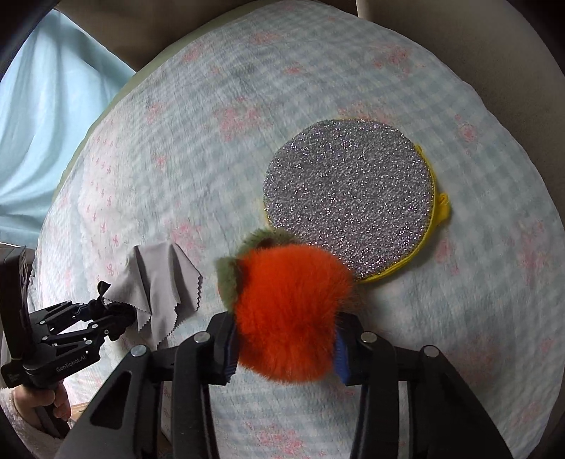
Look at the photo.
Operator: Please give distance of the spot at column 315, row 106 from the round silver glitter sponge at column 350, row 198. No need to be exact. Answer in a sentence.
Robot: Between the spot at column 315, row 106 and the round silver glitter sponge at column 350, row 198, the distance is 93 millimetres.
Operator: the fluffy orange pompom at column 288, row 311 vs the round silver glitter sponge at column 350, row 198, which is further away
Answer in a sentence.
Robot: Between the fluffy orange pompom at column 288, row 311 and the round silver glitter sponge at column 350, row 198, the object deeper in the scene is the round silver glitter sponge.
Operator: Find the distance between the spot at column 140, row 189 and the camera. No need to be exact. Answer in a sentence.
Robot: In camera coordinates, the spot at column 140, row 189 has a depth of 204 millimetres.
Operator: I'd like the distance from the camera to the spot at column 171, row 307. No need to be exact. Answer in a sentence.
Robot: The spot at column 171, row 307 is at a depth of 171 millimetres.
Operator: Distance of the fluffy orange pompom at column 288, row 311 relative to the spot at column 140, row 189? No need to be exact. Answer in a sentence.
Robot: The estimated distance from the fluffy orange pompom at column 288, row 311 to the spot at column 140, row 189 is 222 millimetres.
Operator: Tell me the distance from the viewpoint to the spot at column 128, row 263. No need to be exact. Answer in a sentence.
Robot: The camera sees the spot at column 128, row 263 at a depth of 171 millimetres.
